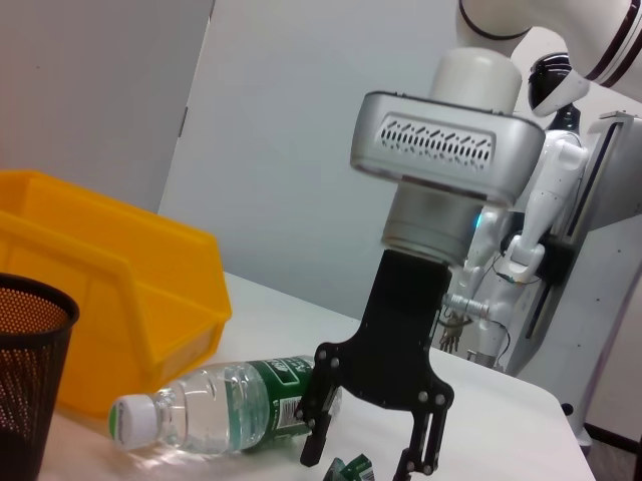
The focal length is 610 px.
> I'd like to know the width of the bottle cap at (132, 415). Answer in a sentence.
For the bottle cap at (132, 415), the width is 2.8 centimetres.
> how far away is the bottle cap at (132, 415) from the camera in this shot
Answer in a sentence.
Relative to the camera, the bottle cap at (132, 415) sits at a depth of 36.9 centimetres.
